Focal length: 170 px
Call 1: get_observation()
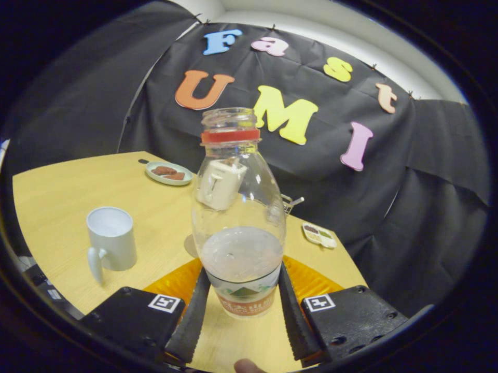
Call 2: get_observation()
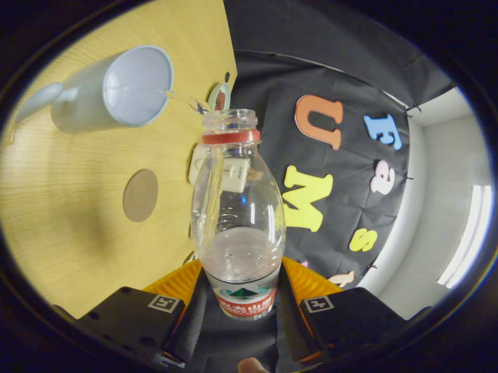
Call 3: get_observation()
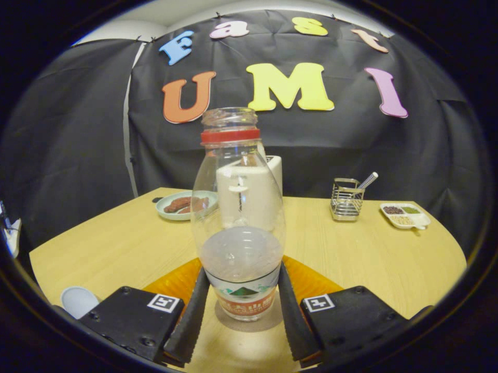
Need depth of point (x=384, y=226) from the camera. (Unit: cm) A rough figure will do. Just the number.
31
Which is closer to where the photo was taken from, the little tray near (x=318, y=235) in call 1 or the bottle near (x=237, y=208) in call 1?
bottle
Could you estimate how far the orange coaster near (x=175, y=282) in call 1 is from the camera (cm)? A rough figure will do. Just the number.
9
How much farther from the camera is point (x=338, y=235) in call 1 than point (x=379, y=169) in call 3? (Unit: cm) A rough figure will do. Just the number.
35
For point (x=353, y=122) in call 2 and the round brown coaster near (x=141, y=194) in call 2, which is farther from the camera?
point (x=353, y=122) in call 2
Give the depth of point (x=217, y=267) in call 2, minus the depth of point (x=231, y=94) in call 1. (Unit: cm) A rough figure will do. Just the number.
-72
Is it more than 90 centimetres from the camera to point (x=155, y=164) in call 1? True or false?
false
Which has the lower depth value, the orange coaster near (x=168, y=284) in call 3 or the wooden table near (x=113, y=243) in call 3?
orange coaster
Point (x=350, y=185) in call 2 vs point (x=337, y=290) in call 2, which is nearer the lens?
point (x=337, y=290) in call 2
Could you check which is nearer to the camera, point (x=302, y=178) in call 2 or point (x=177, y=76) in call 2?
point (x=177, y=76) in call 2
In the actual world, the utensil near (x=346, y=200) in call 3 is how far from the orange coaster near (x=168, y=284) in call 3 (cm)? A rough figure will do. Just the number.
46
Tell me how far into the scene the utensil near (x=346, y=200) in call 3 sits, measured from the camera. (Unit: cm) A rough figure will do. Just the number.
41
